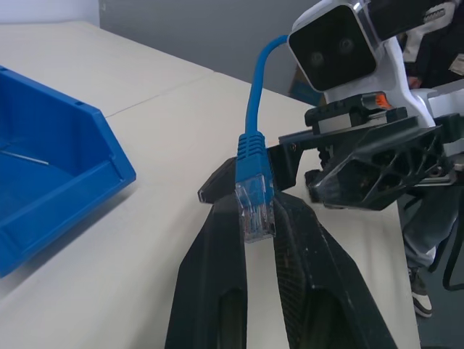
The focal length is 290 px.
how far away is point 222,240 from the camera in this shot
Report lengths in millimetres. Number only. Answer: 69
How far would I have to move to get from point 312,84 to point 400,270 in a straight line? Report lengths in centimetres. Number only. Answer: 22
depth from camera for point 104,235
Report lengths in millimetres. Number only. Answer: 233
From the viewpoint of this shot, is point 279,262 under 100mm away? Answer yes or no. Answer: yes
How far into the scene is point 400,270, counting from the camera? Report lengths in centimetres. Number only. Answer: 28
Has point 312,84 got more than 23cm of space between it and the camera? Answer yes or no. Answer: no
